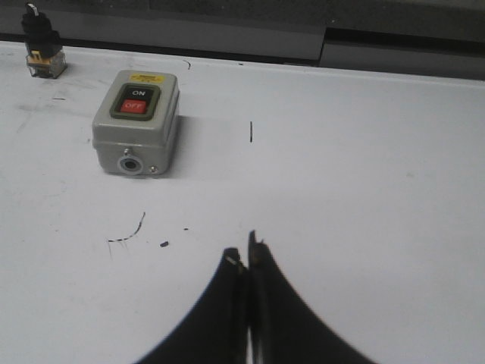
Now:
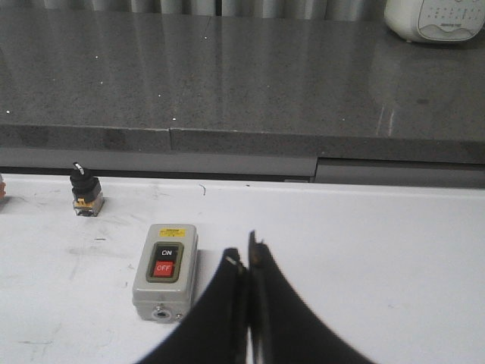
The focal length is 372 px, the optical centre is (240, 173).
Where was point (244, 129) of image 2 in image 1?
out of view
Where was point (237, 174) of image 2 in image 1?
[229, 53]
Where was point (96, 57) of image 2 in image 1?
out of view
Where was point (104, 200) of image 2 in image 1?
[66, 65]
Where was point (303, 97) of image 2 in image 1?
out of view
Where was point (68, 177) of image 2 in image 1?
[25, 43]
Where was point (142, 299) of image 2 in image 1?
[104, 139]
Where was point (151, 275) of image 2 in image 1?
[118, 111]
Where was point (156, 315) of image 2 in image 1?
[124, 165]
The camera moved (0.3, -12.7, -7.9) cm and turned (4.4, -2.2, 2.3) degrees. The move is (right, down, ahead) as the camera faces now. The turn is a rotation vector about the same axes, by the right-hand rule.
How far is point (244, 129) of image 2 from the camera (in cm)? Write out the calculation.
Same point in image 1: out of view, so can't triangulate
Depth ≈ 54.5 cm
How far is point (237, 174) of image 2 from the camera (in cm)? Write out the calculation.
Same point in image 1: (229, 53)
Lens distortion: small
With the camera's turn undone = (229, 53) rotated by (-4.4, 2.2, -2.3) degrees = (239, 84)
Shift in y = 84 - 174 = -90 px
Pixels from centre = 84 - 173 = -89 px
Depth = (focal length × move down - pixels from centre × move ahead) / shift = (372 × (-12.7) - (-89) × (-7.9)) / (-90) = (-4724.4 - 703.1) / (-90) = -5427.5 / (-90) = 60.3 cm
